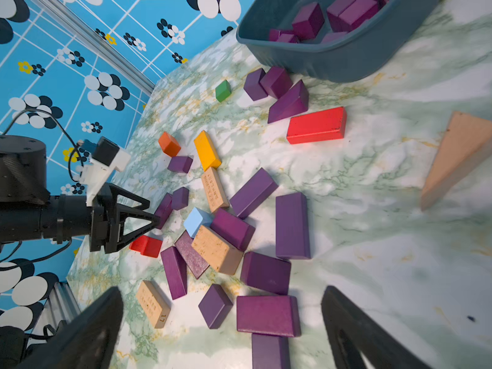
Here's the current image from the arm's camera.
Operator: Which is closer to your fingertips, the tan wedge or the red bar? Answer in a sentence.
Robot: The tan wedge is the nearer one.
